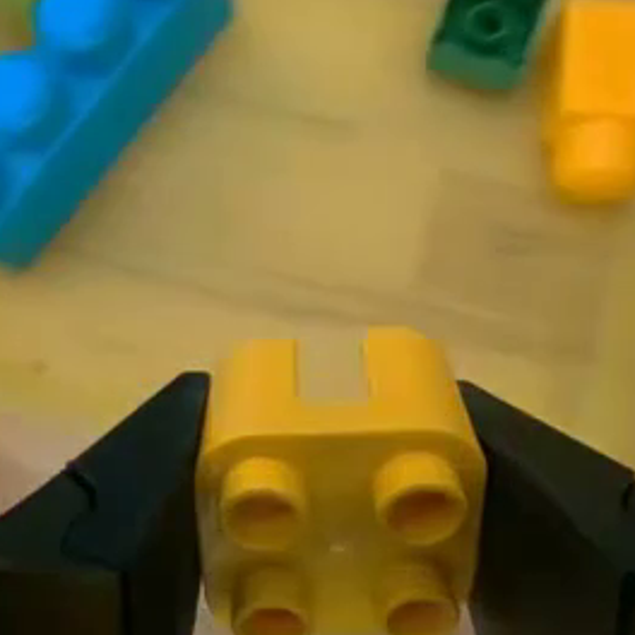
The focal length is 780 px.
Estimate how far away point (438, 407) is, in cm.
8.4
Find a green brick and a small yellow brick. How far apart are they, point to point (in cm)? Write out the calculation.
Green brick: at (487, 25), depth ≈ 25.8 cm
Small yellow brick: at (340, 470), depth ≈ 8.1 cm
Offset in the image plane ≈ 12.4 cm
Depth offset = 25.8 - 8.1 = 17.7 cm
Total distance = sqrt(offset in the image plane^2 + depth offset^2) = sqrt(12.4^2 + 17.7^2) = 21.6 cm
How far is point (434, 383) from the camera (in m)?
0.09
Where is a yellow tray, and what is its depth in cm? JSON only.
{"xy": [323, 176], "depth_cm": 27.6}
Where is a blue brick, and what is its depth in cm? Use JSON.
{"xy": [61, 80], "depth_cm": 24.2}
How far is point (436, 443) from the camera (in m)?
0.08
